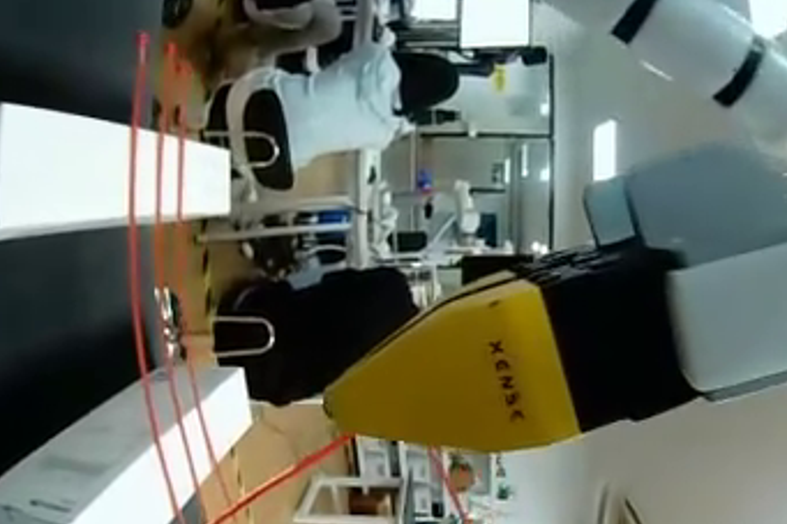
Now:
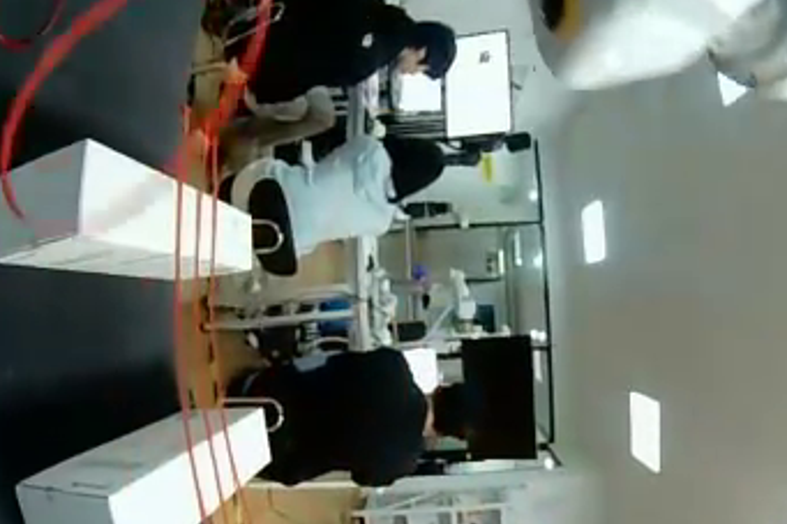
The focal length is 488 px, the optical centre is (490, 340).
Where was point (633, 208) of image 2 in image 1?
[646, 130]
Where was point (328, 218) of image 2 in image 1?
[329, 130]
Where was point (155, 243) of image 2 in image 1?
[97, 213]
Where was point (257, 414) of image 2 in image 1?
[235, 376]
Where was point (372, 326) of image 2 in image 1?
[371, 240]
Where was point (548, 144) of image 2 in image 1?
[563, 59]
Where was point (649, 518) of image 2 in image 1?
[638, 446]
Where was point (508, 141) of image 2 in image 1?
[523, 55]
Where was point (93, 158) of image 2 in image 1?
[8, 132]
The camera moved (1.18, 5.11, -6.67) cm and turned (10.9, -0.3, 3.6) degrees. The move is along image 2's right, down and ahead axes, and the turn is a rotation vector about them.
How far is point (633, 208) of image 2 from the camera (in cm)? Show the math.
Match in image 1: (646, 130)
Lens distortion: too large to triangulate
Depth by eye ≈ 385.3 cm
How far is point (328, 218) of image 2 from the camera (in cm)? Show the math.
Match in image 1: (329, 130)
Lens distortion: too large to triangulate
Depth by eye ≈ 139.3 cm
